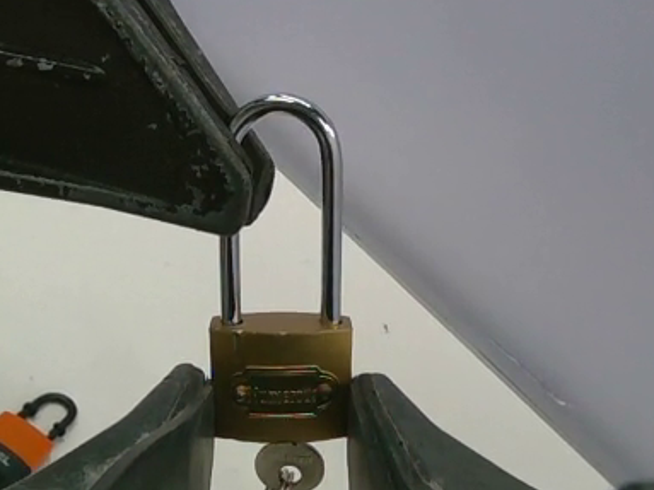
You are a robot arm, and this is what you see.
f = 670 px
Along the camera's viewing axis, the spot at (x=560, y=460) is 63.8 centimetres out.
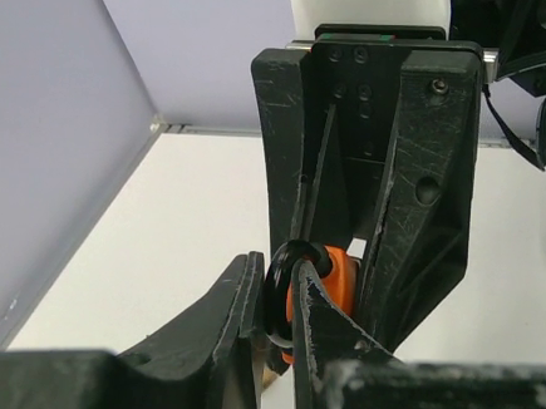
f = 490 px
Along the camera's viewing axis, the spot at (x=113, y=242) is 75.3 centimetres out.
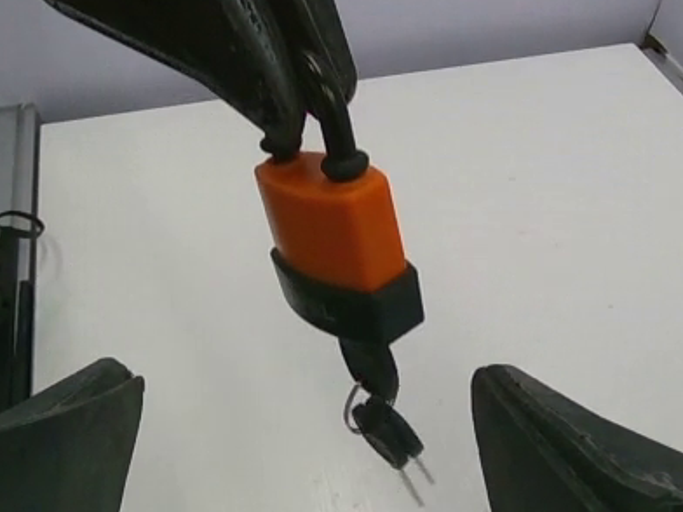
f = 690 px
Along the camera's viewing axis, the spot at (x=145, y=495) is 45.7 centimetres out.
